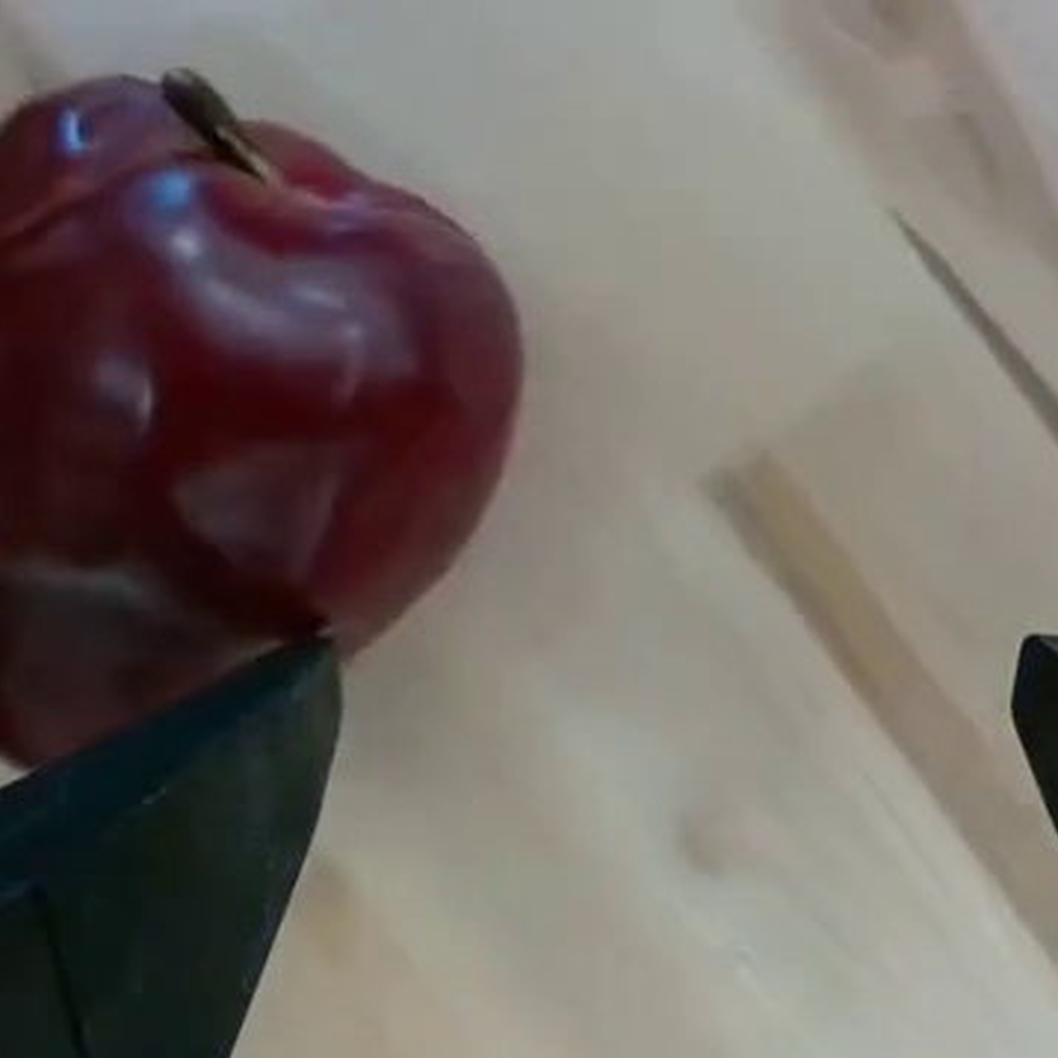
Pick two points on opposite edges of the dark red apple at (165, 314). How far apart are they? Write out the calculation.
Physical span ~ 6.3 cm
Endpoints: (84, 85), (281, 639)
Apparent span = sqrt((281 - 84)**2 + (639 - 85)**2) = 588 px
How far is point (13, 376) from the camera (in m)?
0.097
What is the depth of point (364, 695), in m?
0.159
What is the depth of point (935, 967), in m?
0.149
